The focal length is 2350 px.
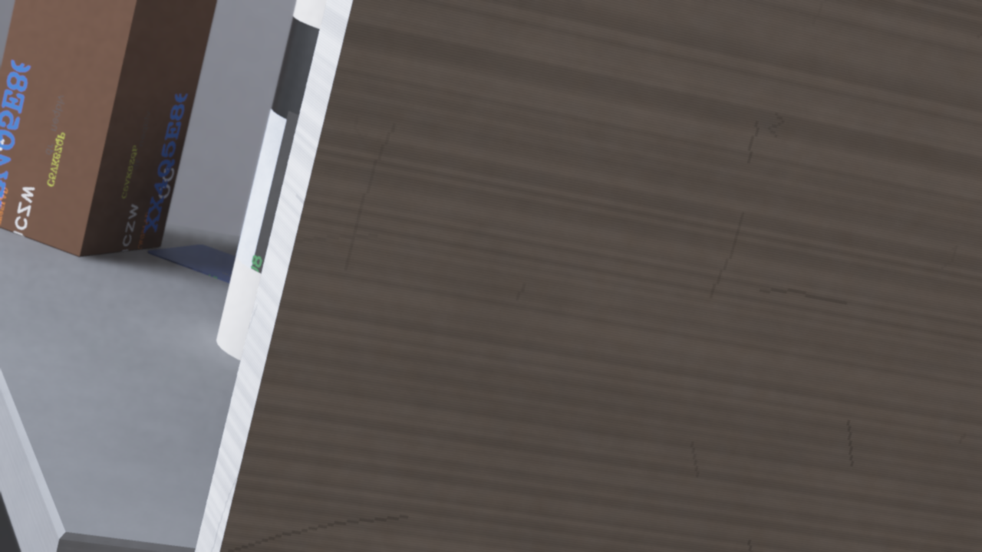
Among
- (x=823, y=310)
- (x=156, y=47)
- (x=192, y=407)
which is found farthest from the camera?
(x=156, y=47)

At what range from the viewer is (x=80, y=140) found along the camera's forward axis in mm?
1134

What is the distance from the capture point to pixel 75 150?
113.5cm

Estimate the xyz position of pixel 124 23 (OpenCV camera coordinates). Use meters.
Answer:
(-0.175, -0.120, 1.118)

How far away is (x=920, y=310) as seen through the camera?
592 mm

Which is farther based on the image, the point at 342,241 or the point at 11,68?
the point at 11,68

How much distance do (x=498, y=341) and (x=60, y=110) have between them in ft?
2.046

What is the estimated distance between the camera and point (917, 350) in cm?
59.5

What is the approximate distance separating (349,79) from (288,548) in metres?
0.113

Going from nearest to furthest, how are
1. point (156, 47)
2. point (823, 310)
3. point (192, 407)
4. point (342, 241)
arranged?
point (342, 241), point (823, 310), point (192, 407), point (156, 47)

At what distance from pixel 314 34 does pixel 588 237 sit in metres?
0.464

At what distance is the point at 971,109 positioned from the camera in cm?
58.1

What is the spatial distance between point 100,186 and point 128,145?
0.026 meters

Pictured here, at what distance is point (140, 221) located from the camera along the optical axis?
118.0cm

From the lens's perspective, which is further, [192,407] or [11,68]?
[11,68]

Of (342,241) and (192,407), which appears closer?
(342,241)

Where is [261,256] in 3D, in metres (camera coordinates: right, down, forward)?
(-0.100, -0.009, 1.021)

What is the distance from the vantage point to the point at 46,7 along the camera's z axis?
1.136 metres

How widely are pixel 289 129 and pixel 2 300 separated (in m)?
0.148

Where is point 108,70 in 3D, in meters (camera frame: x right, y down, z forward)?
(-0.183, -0.098, 1.124)

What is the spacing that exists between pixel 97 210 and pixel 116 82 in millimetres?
65

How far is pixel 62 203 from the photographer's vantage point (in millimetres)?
1141

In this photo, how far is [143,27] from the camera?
1.127 meters
